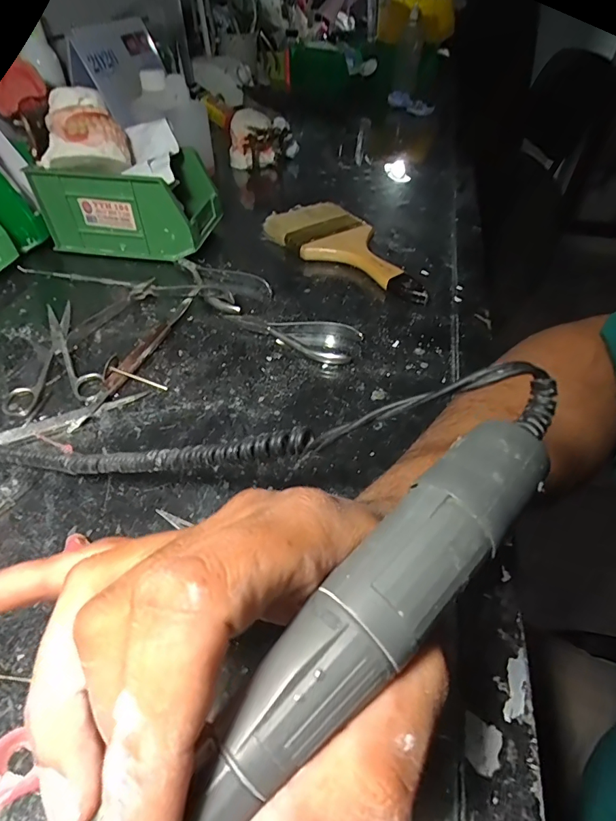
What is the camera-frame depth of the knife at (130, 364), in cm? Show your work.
Opposite edges: (193, 295), (68, 432)
True span across the line of sight ≈ 15.3 cm
Span in pixels = √((193 - 68)² + (432 - 295)²) = 185 px
Focal length ≈ 440 px
Distance = focal length · true span / span in pixels = 440 · 15.3 / 185 = 36.4 cm
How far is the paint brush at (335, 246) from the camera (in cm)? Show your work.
Opposite edges: (263, 230), (427, 293)
True span across the line of sight ≈ 19.7 cm
Span in pixels = √((427 - 263)² + (293 - 230)²) = 176 px
Distance = focal length · true span / span in pixels = 440 · 19.7 / 176 = 49.2 cm
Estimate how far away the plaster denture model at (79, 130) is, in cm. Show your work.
Opposite edges: (38, 162), (131, 162)
True span across the line of sight ≈ 9.1 cm
Span in pixels = 131 - 38 = 93 px
Distance = focal length · true span / span in pixels = 440 · 9.1 / 93 = 43.1 cm
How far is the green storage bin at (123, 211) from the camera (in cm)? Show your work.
Opposite edges: (43, 220), (219, 200)
True span across the line of sight ≈ 20.0 cm
Span in pixels = √((219 - 43)² + (220 - 200)²) = 177 px
Distance = focal length · true span / span in pixels = 440 · 20.0 / 177 = 49.7 cm
